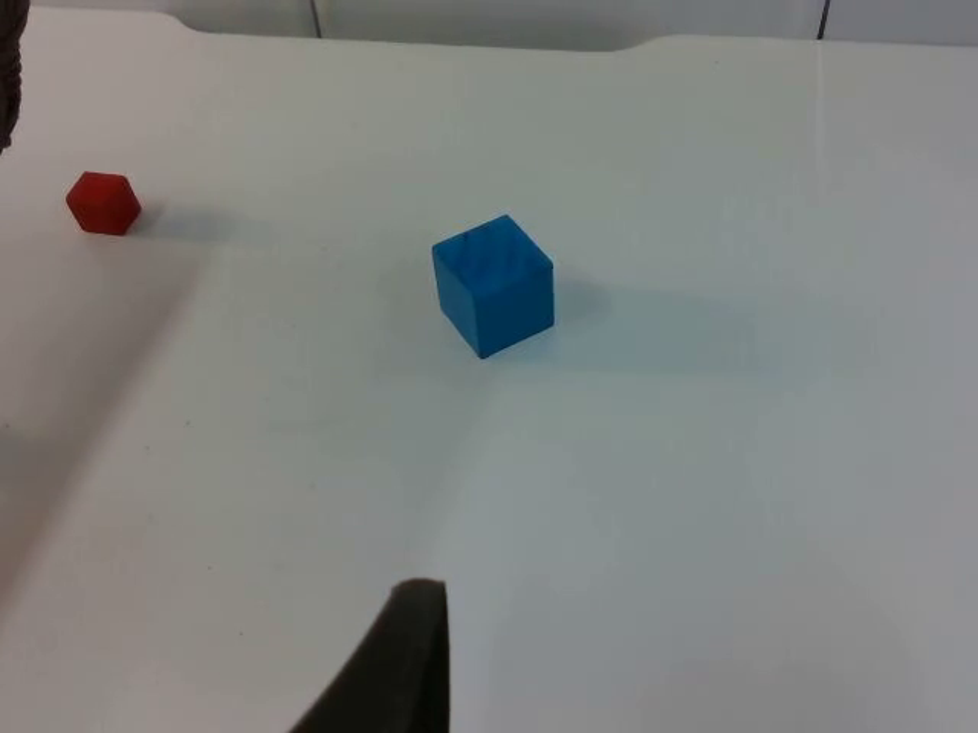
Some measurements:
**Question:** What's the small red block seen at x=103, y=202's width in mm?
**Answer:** Edge to edge, the small red block seen at x=103, y=202 spans 43 millimetres.

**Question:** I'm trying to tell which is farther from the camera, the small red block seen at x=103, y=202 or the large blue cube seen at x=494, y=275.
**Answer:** Of the two, the small red block seen at x=103, y=202 and the large blue cube seen at x=494, y=275, the farther is the small red block.

